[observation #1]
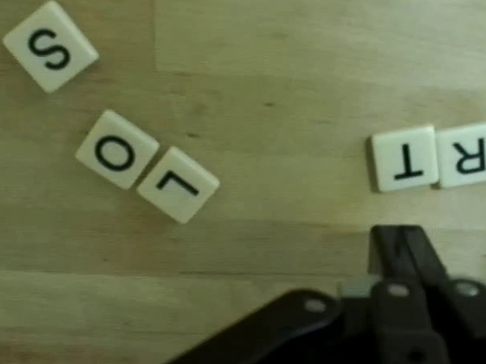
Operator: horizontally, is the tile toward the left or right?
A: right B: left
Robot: B
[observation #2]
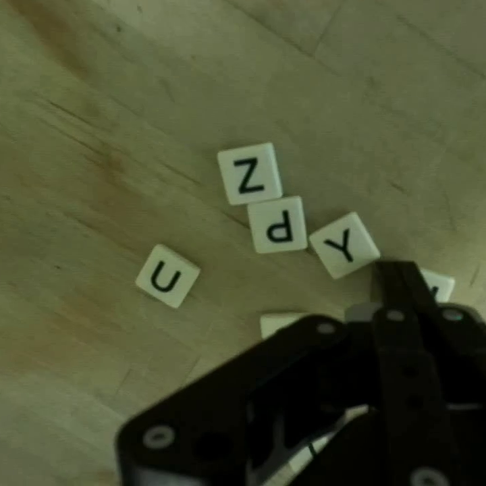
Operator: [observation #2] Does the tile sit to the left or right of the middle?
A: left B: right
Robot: A
